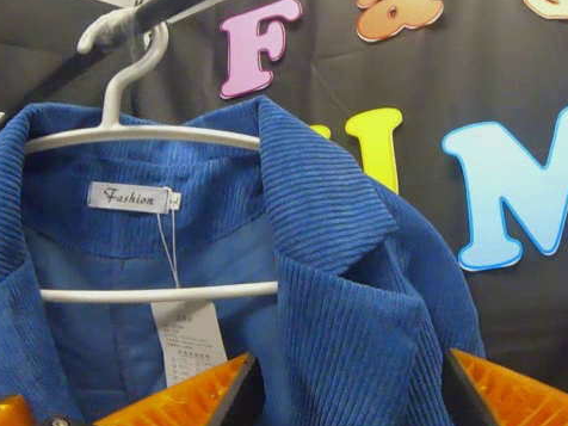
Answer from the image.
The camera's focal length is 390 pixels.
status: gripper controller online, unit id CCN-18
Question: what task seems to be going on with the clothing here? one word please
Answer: hanging

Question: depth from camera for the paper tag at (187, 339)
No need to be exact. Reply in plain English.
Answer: The depth is 9 in.

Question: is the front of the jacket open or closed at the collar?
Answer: it's open at the collar.

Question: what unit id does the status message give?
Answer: CCN-18

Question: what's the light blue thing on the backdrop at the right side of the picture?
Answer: a letter m cutout

